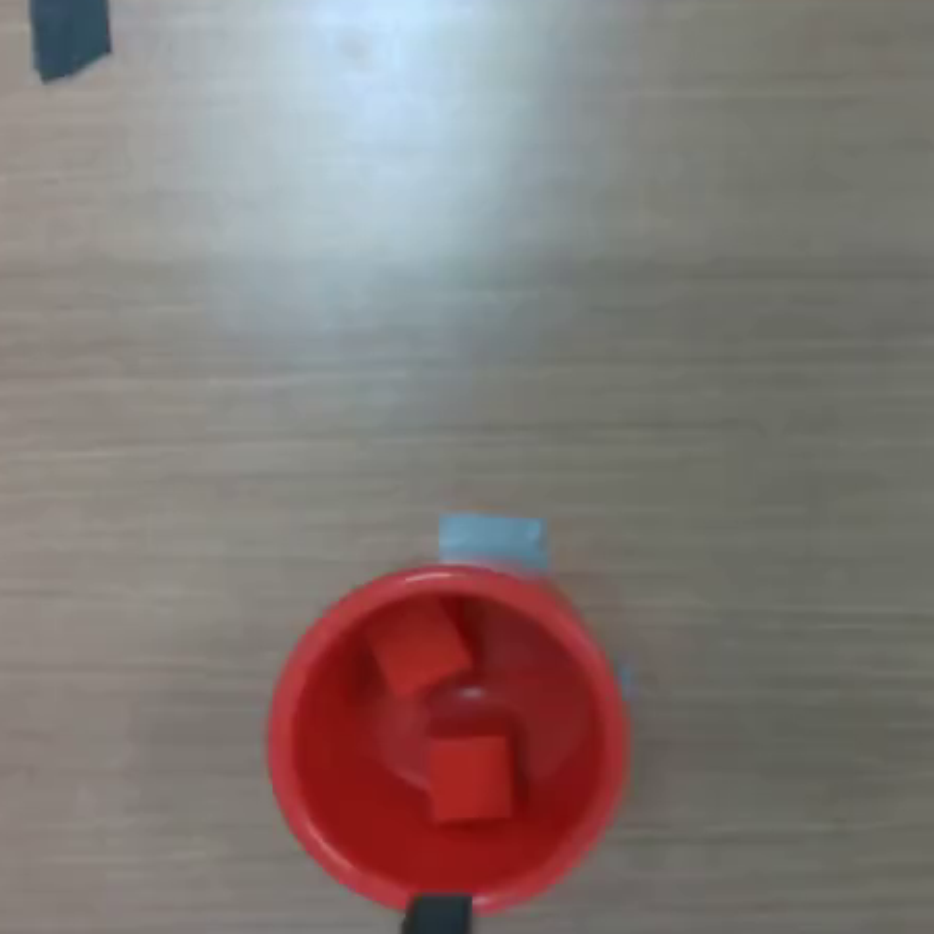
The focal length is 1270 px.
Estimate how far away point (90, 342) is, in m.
0.40
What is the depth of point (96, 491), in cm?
40.2
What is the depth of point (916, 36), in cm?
38.0
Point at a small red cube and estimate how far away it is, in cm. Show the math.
Location: (469, 766)
Edge pixels: (469, 738), (472, 821)
Size in the image = √((472 − 469)² + (821 − 738)²) = 83 px
Real size ≈ 2.6 cm
Distance from the camera = focal length × real size ÷ size in the image = 1270 × 2.6 ÷ 83 = 39.8 cm
